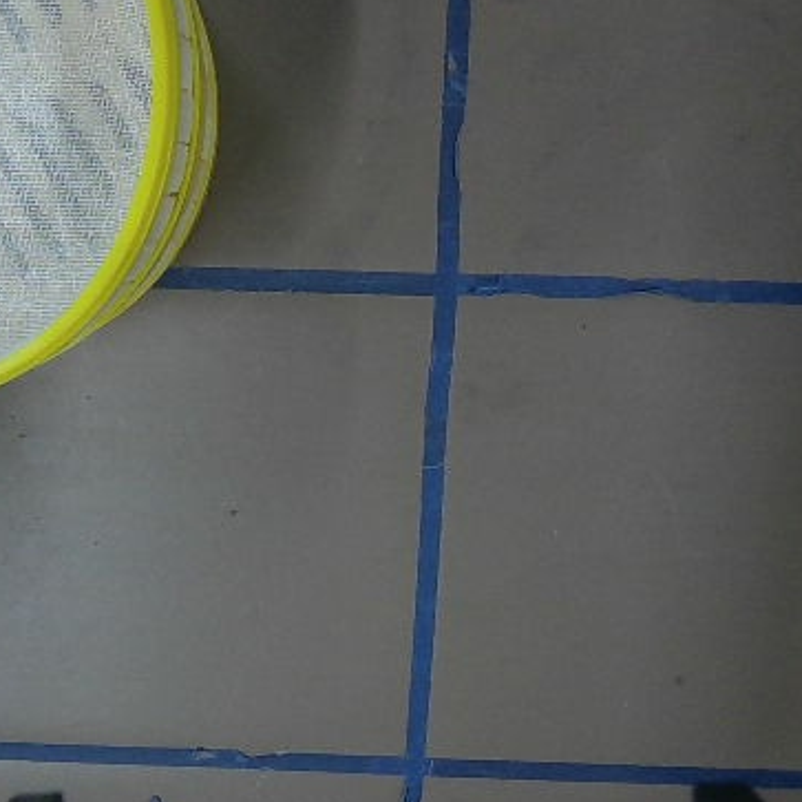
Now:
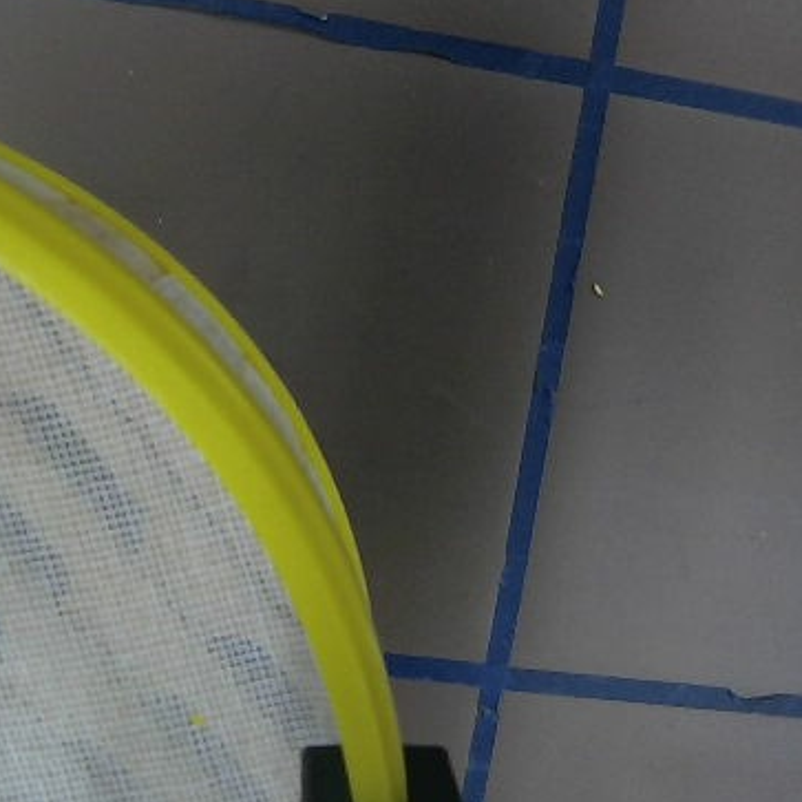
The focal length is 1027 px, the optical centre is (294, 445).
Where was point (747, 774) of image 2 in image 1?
out of view
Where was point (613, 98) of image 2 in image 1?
out of view
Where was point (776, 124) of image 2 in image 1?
out of view
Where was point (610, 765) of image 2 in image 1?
out of view
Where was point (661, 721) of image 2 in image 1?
out of view
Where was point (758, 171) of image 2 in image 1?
out of view
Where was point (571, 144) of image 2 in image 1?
out of view
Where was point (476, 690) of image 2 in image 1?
out of view
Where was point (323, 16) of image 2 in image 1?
out of view
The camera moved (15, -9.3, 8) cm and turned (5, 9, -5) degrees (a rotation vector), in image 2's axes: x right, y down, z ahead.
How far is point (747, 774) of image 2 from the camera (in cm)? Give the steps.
In image 1: out of view, so can't triangulate
Depth ≈ 43.8 cm
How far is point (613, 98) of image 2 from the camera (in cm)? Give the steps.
In image 1: out of view, so can't triangulate
Depth ≈ 38.8 cm
